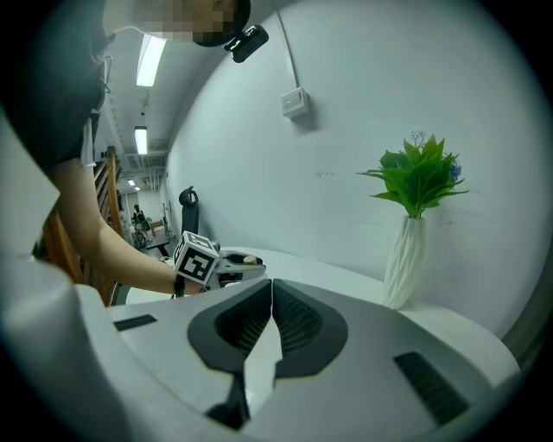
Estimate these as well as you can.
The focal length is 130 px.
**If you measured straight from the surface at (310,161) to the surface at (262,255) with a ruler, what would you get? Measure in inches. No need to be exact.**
17

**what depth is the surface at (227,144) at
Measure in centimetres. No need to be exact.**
71

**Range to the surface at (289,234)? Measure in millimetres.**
530

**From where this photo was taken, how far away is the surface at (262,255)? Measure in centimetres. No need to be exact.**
57

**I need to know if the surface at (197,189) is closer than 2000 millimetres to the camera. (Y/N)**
Y

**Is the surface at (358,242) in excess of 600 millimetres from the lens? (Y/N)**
N

